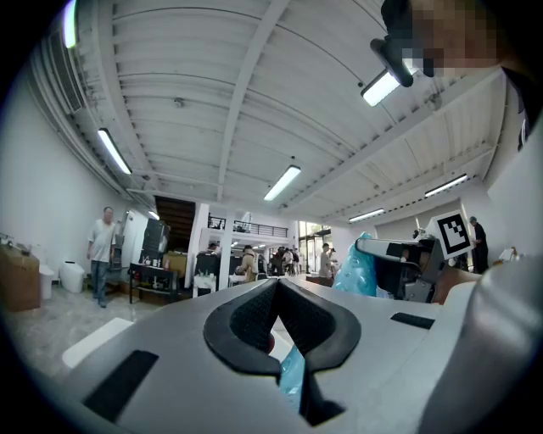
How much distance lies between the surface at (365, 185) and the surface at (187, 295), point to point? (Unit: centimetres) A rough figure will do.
480 cm

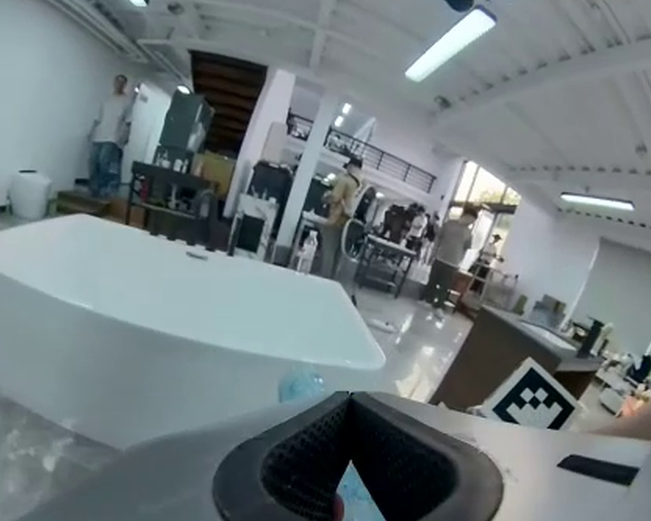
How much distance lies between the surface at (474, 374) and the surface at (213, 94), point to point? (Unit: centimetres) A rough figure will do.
502 cm

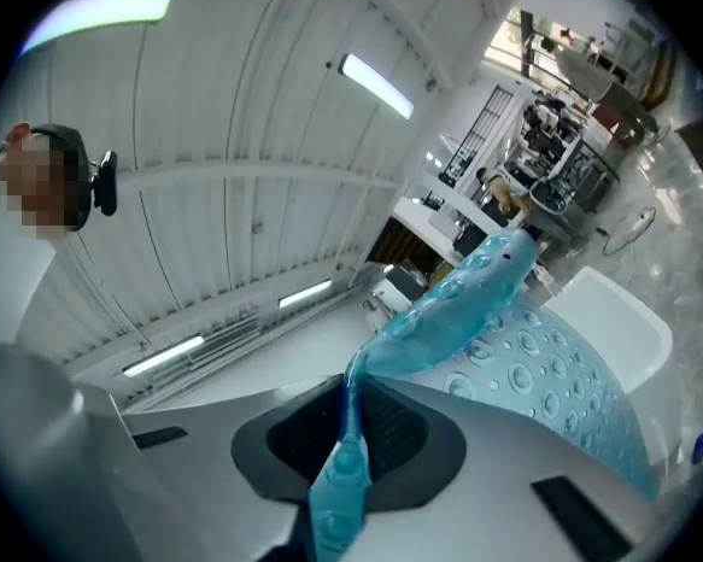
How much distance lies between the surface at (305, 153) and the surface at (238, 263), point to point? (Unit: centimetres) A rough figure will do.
151 cm

